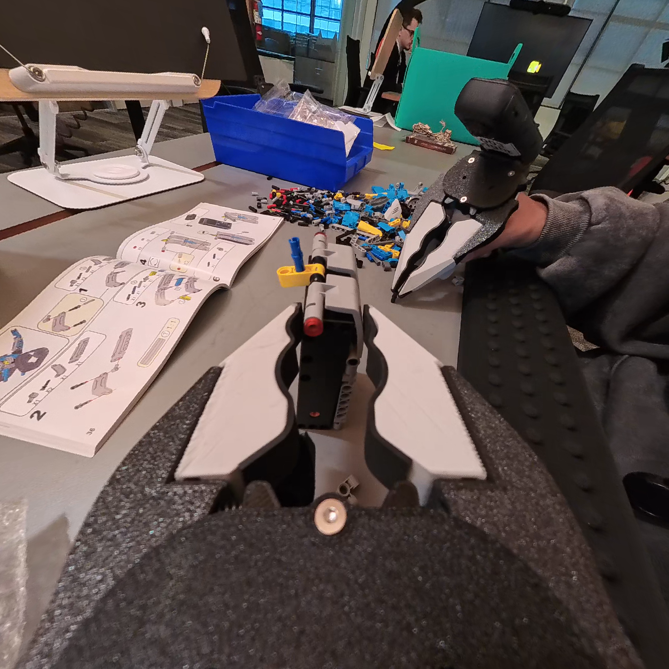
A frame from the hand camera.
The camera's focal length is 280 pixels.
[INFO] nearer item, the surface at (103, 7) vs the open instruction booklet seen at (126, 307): open instruction booklet seen at (126, 307)
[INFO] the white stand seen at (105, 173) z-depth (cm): 43.3
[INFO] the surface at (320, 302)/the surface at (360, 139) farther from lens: surface at (360, 139)
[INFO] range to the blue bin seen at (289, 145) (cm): 50.7
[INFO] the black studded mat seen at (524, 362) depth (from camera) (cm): 24.3
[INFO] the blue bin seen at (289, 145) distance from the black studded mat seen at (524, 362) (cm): 51.3
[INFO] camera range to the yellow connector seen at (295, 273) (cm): 13.9
